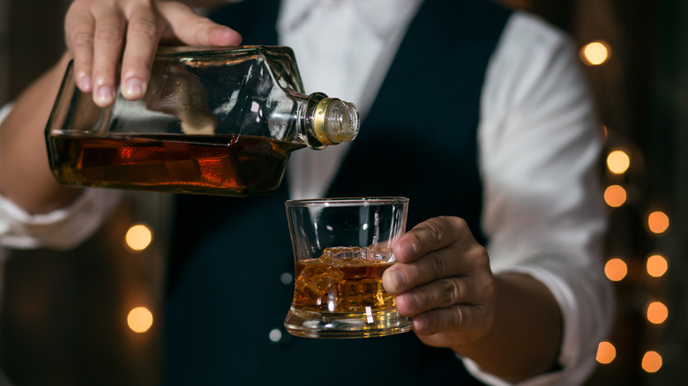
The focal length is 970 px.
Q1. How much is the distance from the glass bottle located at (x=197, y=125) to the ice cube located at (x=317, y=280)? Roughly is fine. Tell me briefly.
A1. Straight line: 141 millimetres.

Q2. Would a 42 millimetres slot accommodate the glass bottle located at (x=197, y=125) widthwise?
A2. no

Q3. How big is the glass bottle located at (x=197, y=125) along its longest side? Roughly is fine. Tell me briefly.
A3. Around 216 millimetres long.

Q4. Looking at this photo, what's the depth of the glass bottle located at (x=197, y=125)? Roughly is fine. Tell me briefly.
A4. Somewhere near 672 millimetres.

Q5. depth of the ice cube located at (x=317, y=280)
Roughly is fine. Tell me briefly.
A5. Roughly 628 millimetres.

